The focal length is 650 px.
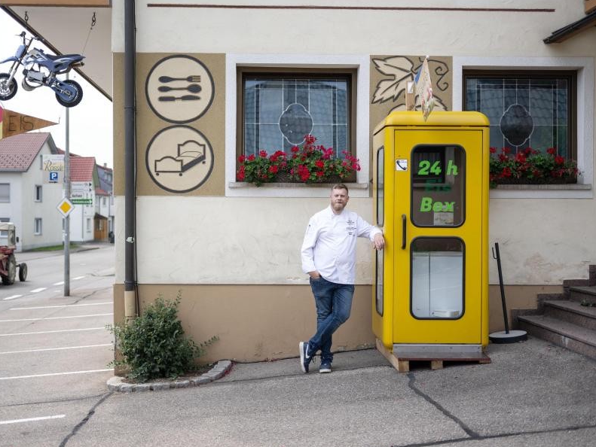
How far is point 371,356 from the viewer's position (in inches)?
282

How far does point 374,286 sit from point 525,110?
2.85 m

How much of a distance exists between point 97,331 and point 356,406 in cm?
812

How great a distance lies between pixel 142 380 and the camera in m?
6.91

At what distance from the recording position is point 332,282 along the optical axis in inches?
253

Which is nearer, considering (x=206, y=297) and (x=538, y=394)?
(x=538, y=394)

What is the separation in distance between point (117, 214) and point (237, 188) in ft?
4.58

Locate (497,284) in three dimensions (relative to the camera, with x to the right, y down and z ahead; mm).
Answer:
(2271, 698, 7442)

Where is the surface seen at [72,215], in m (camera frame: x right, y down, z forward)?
(-21.54, -0.76, 62.49)

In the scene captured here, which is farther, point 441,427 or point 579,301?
point 579,301

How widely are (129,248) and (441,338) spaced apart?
353 centimetres

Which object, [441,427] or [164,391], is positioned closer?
[441,427]

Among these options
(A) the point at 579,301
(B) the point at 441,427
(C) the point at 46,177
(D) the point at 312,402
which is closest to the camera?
(B) the point at 441,427

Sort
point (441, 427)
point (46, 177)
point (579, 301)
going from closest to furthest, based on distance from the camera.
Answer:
point (441, 427) < point (579, 301) < point (46, 177)

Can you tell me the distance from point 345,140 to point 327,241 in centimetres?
184

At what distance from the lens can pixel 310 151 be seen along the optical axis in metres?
7.45

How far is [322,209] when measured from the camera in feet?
24.7

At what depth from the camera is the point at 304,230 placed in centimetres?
747

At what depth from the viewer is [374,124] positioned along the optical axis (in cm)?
750

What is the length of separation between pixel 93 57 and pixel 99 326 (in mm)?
5564

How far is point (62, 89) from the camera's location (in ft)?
26.1

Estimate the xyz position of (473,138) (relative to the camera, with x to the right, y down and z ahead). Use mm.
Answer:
(1703, -830, 6346)

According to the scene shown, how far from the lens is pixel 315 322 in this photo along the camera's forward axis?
297 inches
